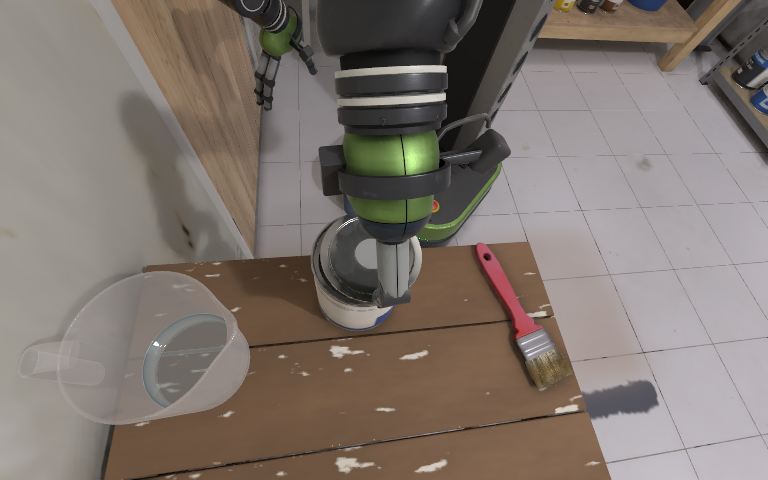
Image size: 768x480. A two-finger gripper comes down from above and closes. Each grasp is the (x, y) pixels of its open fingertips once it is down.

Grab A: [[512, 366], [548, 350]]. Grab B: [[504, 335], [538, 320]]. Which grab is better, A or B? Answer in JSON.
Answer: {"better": "B", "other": "finger_hits_object"}

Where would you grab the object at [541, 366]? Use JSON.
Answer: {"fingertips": [[499, 313], [523, 303]]}

